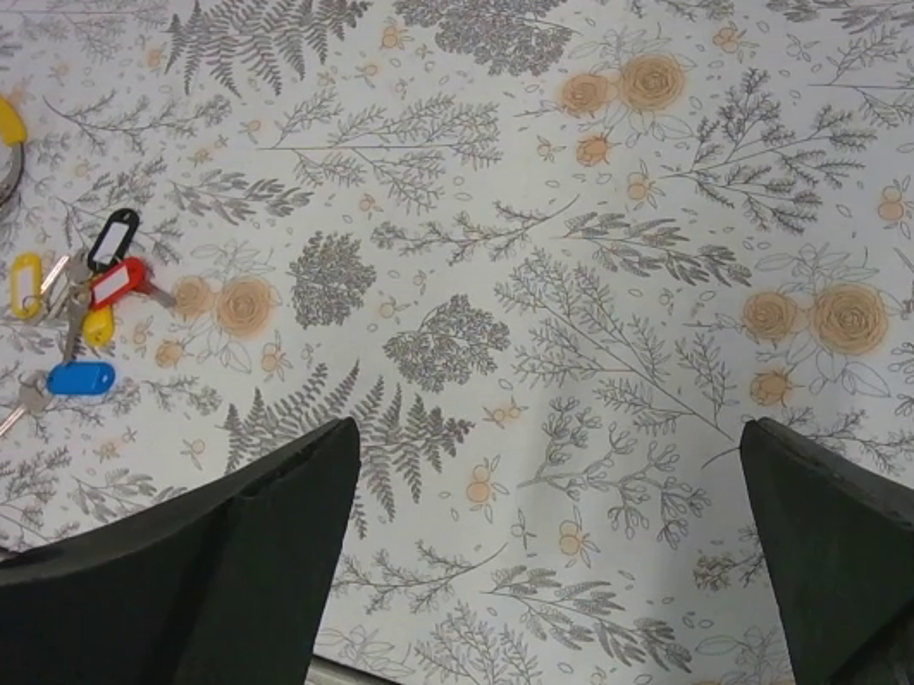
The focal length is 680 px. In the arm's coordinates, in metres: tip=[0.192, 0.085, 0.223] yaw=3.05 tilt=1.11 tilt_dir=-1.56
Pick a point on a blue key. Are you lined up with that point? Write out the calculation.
Blue key: at (76, 377)
Where the gripper would land if lowered straight down: (635, 471)
Offset right in the image ≈ -0.357 m
Offset up in the image ≈ 0.061 m
Image right, in the arm's axes = (cos(yaw), sin(yaw)) = (cos(3.05), sin(3.05)) = (-0.996, 0.091)
Image up, in the arm's axes = (-sin(yaw), cos(yaw)) = (-0.091, -0.996)
Move = offset right · image right + offset up · image up = -0.357 · (-0.996, 0.091) + 0.061 · (-0.091, -0.996) = (0.350, -0.093) m
New position = tip + move = (0.192, 0.085) + (0.350, -0.093) = (0.542, -0.008) m
Distance to move = √(0.350² + (-0.093)²) = 0.362 m
Lined up (within 0.02 m)? 0.362 ≥ 0.02, so no
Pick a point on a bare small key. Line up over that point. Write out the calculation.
Bare small key: at (35, 398)
Where the gripper would land if lowered straight down: (635, 471)
Offset right in the image ≈ -0.388 m
Offset up in the image ≈ 0.048 m
Image right, in the arm's axes = (cos(yaw), sin(yaw)) = (cos(3.05), sin(3.05)) = (-0.996, 0.091)
Image up, in the arm's axes = (-sin(yaw), cos(yaw)) = (-0.091, -0.996)
Move = offset right · image right + offset up · image up = -0.388 · (-0.996, 0.091) + 0.048 · (-0.091, -0.996) = (0.382, -0.083) m
New position = tip + move = (0.192, 0.085) + (0.382, -0.083) = (0.574, 0.002) m
Distance to move = √(0.382² + (-0.083)²) = 0.391 m
Lined up before the move (within 0.02 m)? 0.391 ≥ 0.02, so no
